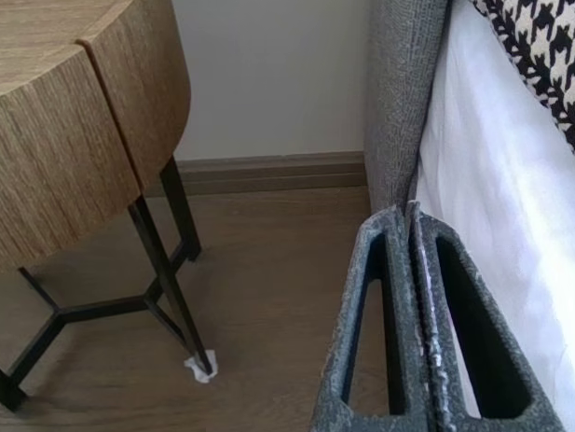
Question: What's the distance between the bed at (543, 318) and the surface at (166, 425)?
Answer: Estimated: 72 centimetres.

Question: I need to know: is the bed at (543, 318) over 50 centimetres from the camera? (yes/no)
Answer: no

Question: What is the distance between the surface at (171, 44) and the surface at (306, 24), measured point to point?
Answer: The distance is about 43 centimetres.

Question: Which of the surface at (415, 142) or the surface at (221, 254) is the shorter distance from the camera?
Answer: The surface at (415, 142), by the look of it.

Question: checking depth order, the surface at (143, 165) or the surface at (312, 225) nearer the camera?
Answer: The nearer one is the surface at (143, 165).

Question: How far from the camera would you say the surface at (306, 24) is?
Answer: The camera is 93 centimetres from the surface at (306, 24).

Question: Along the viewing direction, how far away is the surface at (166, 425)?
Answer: Close to 90 centimetres.

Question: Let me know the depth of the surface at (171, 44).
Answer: The surface at (171, 44) sits about 55 centimetres away.

